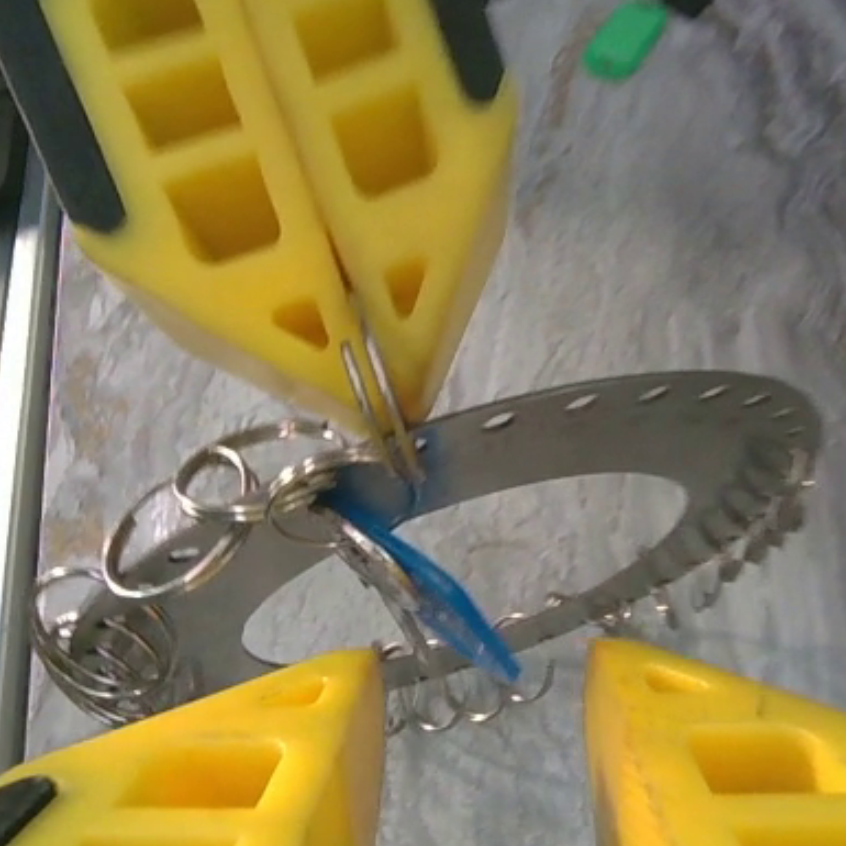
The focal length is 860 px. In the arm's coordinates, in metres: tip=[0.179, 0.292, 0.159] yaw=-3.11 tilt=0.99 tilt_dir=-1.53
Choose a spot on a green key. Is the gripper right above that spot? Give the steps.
Green key: pixel (627, 38)
Spot straight below the gripper: (494, 798)
Gap right in the image: about 0.061 m
Gap up in the image: about 0.273 m
Image right, in the arm's axes = (cos(yaw), sin(yaw)) = (cos(-3.11), sin(-3.11)) = (-1.000, -0.032)
Image up, in the arm's axes = (-sin(yaw), cos(yaw)) = (0.032, -1.000)
Move = gap right * image right + gap up * image up = 0.061 * (-1.000, -0.032) + 0.273 * (0.032, -1.000) = (-0.052, -0.275) m
Goal = tip + move = (0.179, 0.292) + (-0.052, -0.275) = (0.127, 0.017) m
Length of the move = sqrt((-0.052)^2 + (-0.275)^2) = 0.280 m
Lined up (within 0.02 m)? 0.280 >= 0.02, so no
